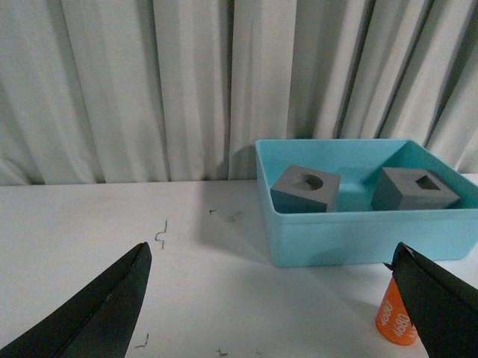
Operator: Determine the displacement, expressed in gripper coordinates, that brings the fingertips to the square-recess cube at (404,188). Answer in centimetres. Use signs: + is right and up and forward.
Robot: (25.1, -17.0, 32.1)
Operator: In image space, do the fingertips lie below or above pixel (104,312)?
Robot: Above.
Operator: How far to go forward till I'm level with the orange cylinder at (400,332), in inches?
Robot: 4.7
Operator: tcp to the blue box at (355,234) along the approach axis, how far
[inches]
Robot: 9.1
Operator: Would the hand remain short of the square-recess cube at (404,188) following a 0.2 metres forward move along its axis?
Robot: Yes.
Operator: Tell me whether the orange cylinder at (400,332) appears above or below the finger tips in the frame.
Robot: Below.
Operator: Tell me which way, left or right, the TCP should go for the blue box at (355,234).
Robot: right
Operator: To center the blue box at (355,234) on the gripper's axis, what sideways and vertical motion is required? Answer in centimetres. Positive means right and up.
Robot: (14.7, -18.8)
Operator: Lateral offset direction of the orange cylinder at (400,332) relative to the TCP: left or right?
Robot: right
